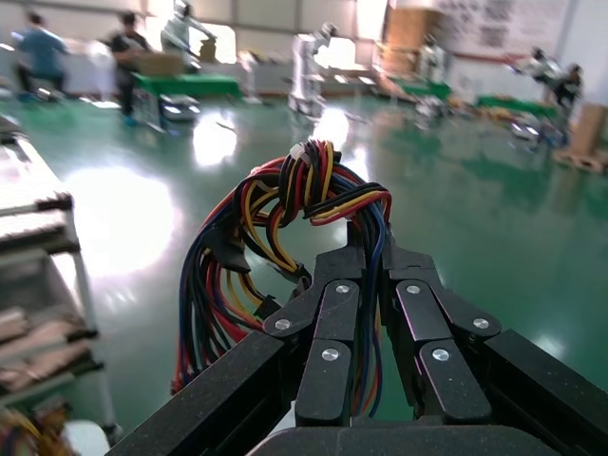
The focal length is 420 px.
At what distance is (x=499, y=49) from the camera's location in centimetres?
867.1

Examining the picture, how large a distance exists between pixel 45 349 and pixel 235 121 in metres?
6.093

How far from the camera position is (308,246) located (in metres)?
2.876

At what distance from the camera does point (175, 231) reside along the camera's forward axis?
2.983 meters

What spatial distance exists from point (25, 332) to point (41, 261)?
444mm

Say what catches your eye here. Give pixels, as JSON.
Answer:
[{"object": "wires", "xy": [289, 218]}]

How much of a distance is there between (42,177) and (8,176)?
9.3 centimetres

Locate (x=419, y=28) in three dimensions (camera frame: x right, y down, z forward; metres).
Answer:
(2.754, -4.746, 9.659)

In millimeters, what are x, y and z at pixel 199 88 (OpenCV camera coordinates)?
(-1423, -1925, 5889)

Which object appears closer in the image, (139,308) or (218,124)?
(139,308)

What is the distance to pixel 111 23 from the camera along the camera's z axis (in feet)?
24.486

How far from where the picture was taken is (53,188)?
107.9 centimetres

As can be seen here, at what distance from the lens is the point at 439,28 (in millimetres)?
9841

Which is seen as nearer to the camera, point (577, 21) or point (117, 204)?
point (117, 204)

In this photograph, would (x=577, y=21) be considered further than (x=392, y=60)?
No

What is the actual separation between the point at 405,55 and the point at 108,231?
8.840m

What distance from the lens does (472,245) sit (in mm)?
3031

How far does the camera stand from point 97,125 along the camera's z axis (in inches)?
227.16
